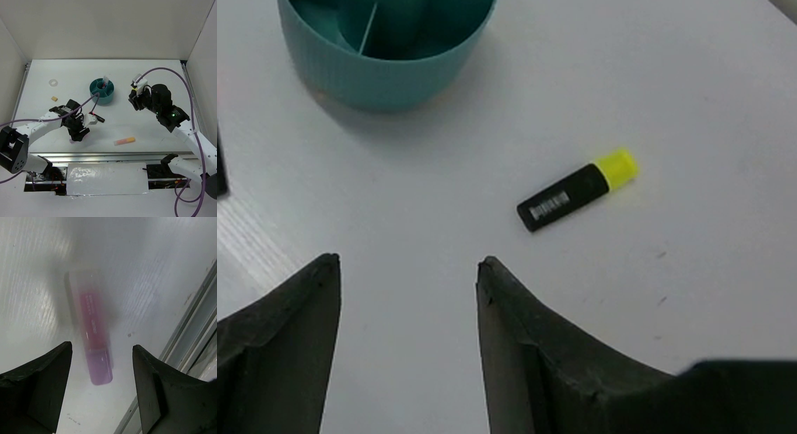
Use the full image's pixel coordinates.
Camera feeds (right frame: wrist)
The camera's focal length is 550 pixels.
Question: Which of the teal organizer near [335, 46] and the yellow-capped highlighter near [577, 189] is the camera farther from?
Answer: the yellow-capped highlighter

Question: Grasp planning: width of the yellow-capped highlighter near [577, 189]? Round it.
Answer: ~1 inch

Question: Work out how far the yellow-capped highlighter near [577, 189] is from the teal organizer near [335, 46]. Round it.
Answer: ~8 inches

